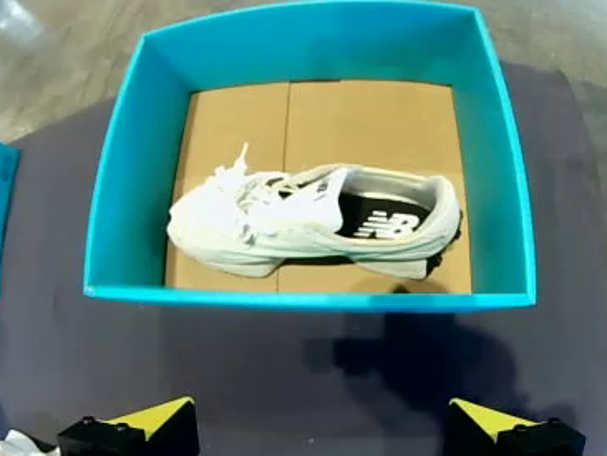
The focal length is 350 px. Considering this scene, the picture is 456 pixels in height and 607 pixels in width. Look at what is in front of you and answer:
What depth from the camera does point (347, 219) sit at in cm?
33.1

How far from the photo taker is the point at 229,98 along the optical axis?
446 mm

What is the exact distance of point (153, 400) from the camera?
36.8cm

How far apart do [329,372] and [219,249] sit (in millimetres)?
172

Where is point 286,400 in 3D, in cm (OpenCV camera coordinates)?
(-2.1, 18.6, 34.6)

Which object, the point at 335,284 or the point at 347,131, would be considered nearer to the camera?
the point at 335,284

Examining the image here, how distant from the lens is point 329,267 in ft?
1.228

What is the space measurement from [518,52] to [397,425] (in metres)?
1.684

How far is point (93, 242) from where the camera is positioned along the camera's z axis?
27.6cm

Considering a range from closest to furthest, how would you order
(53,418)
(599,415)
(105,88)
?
(599,415)
(53,418)
(105,88)

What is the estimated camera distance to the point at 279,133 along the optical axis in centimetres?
42.1

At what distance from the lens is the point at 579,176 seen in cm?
35.5

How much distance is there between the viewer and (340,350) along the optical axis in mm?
351

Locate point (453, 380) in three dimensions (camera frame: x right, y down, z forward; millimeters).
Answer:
(162, 161, 324)

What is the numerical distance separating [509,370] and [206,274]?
0.366 m

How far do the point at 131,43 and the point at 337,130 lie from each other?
6.263ft

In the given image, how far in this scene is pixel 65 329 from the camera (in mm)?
413

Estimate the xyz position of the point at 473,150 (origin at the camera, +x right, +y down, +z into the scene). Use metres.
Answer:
(0.179, -0.089, 0.338)

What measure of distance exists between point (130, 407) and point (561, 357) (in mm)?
545

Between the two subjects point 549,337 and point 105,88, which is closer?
point 549,337

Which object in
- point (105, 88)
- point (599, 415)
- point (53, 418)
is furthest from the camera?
point (105, 88)

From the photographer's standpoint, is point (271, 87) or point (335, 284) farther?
point (271, 87)

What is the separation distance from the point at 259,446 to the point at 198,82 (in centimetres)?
46.7
